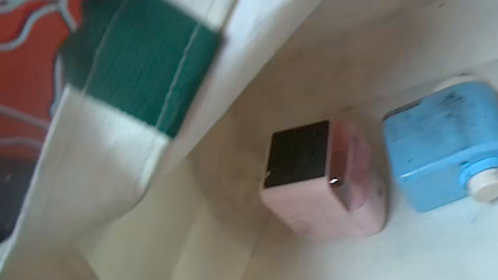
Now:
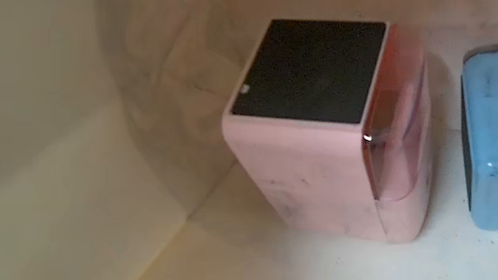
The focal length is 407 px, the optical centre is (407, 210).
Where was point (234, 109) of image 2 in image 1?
moved
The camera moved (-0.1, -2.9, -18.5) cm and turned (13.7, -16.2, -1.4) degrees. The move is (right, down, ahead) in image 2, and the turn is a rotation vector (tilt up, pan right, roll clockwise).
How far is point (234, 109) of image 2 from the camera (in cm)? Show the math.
Match in image 1: it moved, so can't triangulate
Depth ≈ 15.0 cm
